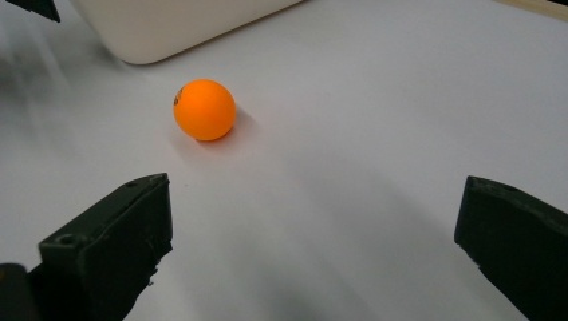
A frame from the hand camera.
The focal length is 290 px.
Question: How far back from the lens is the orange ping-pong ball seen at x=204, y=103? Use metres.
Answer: 0.179 m.

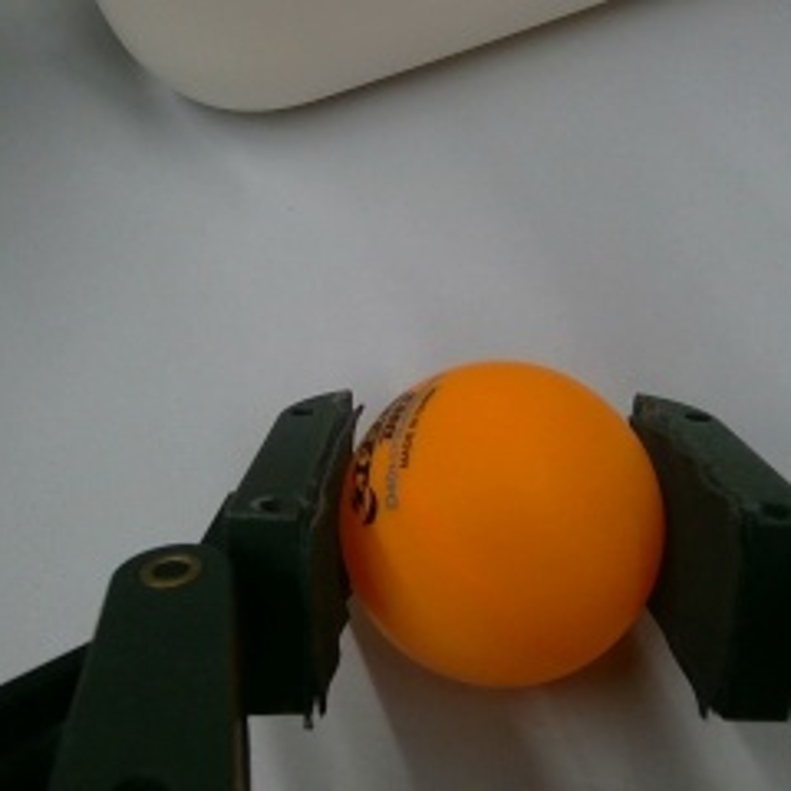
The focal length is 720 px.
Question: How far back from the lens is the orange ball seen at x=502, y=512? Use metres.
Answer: 0.064 m.

